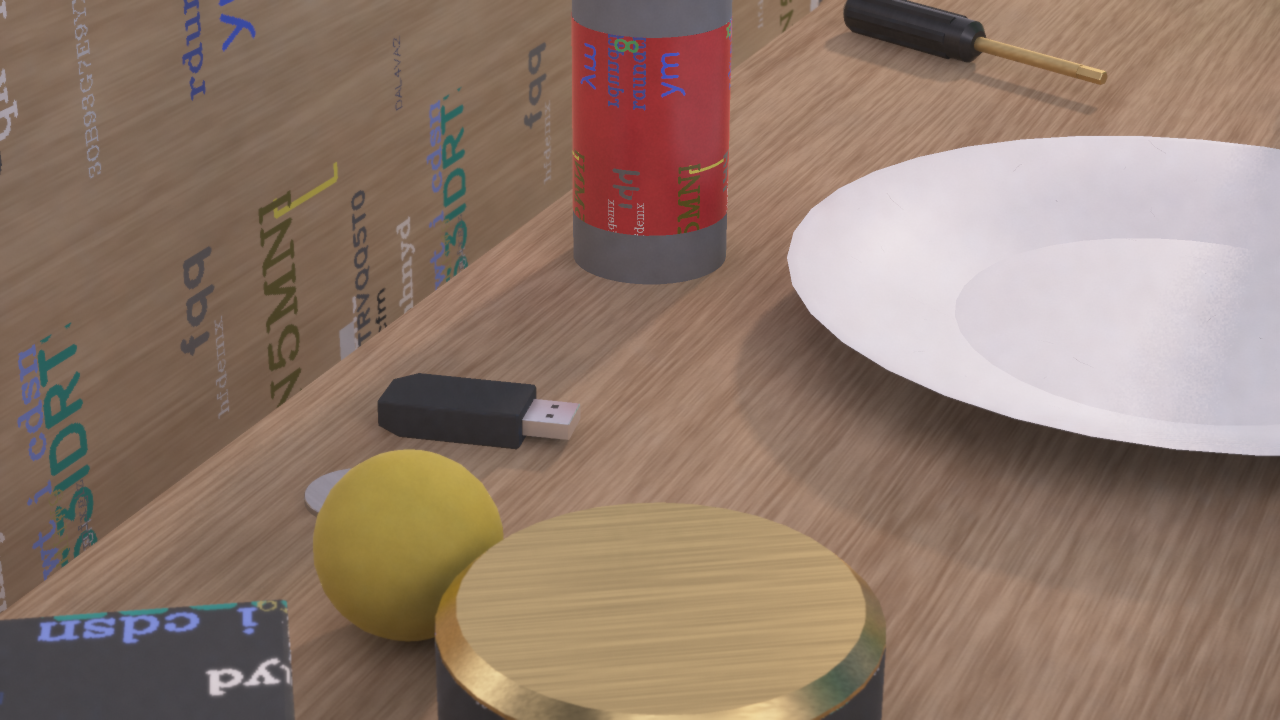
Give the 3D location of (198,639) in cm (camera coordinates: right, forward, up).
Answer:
(-7.1, 37.1, -4.5)

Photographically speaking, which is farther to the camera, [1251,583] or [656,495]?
[656,495]

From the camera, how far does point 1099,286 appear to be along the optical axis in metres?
0.652

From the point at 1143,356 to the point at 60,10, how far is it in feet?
1.388

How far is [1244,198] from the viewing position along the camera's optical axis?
69.4 centimetres

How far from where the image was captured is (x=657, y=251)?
2.156ft

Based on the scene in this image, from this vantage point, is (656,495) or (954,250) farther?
(954,250)

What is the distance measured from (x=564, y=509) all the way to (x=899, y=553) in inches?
3.10

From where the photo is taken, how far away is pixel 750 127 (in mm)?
784

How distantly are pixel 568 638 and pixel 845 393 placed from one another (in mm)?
191

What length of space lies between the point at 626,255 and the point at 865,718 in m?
0.258

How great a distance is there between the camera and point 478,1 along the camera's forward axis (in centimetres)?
112.4

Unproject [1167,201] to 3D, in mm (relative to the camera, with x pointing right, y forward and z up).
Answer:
(159, 696, 48)

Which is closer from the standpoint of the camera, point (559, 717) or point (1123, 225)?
point (559, 717)

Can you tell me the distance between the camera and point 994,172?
0.701 meters

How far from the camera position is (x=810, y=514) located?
0.539 metres

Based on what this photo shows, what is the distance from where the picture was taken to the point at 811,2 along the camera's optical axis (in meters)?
1.572
